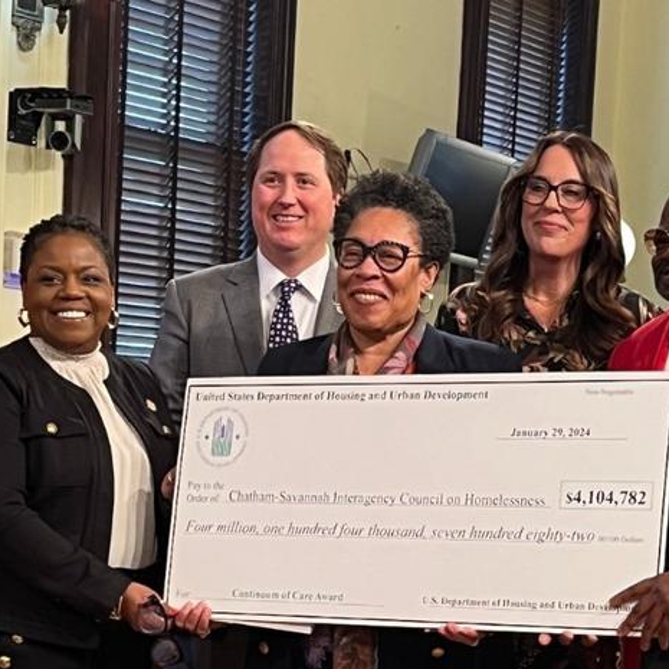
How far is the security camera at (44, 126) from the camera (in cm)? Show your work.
Opposite edges: (7, 114), (92, 114)
True size ≈ 25.8 cm
Size in the image = 92 - 7 = 85 px
Focal length ≈ 1420 px
Depth = focal length * true size / size in the image = 1420 * 25.8 / 85 = 431.0 cm
